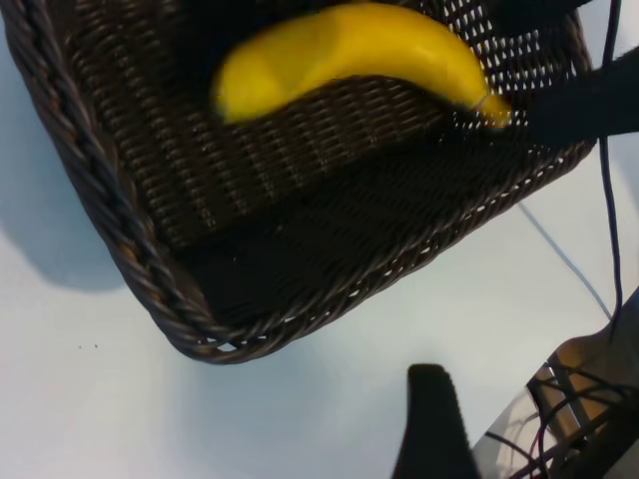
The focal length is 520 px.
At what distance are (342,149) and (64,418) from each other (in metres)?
0.226

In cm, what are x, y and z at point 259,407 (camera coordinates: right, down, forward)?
(-4.2, 11.5, 32.9)

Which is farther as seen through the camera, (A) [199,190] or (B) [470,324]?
(B) [470,324]

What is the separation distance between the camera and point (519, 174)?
30.4 centimetres

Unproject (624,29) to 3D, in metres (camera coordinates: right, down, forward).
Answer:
(0.292, -0.193, 0.509)

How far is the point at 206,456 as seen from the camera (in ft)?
1.022

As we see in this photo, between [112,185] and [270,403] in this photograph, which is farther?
[270,403]

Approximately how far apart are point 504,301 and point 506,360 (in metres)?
0.049

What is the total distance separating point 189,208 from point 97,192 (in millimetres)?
91

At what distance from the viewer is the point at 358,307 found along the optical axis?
36.8 centimetres

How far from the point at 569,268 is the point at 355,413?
24.1 cm

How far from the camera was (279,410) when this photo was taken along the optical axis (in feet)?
1.105

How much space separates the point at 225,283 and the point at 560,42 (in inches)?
10.17

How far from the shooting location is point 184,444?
0.304 meters

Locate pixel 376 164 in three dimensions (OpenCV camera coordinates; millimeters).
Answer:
(35, -43, 356)

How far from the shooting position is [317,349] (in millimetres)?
351

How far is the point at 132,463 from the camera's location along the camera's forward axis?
0.948 ft

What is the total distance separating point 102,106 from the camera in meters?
0.274

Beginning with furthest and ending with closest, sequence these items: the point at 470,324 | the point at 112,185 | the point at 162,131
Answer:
the point at 470,324, the point at 162,131, the point at 112,185

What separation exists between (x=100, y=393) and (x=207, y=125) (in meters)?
0.160

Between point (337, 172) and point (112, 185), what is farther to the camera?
point (337, 172)

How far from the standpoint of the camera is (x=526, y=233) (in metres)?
0.443

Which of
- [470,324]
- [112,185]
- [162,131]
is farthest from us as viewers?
[470,324]
